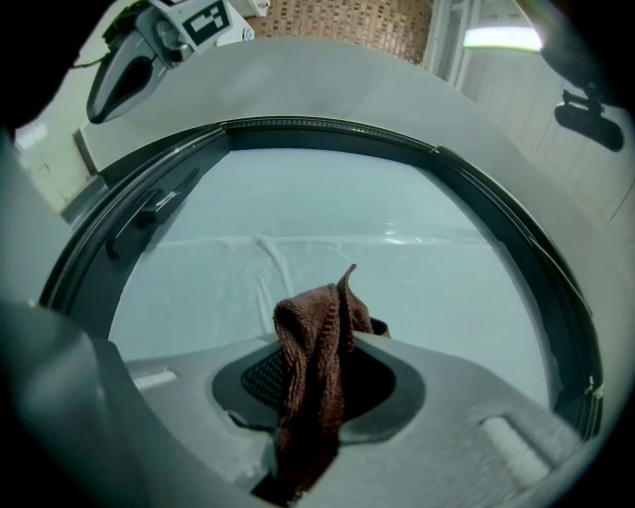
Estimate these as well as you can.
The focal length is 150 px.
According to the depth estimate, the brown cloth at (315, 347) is 80 mm from the camera.
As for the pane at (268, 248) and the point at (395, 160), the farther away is the point at (395, 160).
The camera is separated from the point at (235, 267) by 147 mm.
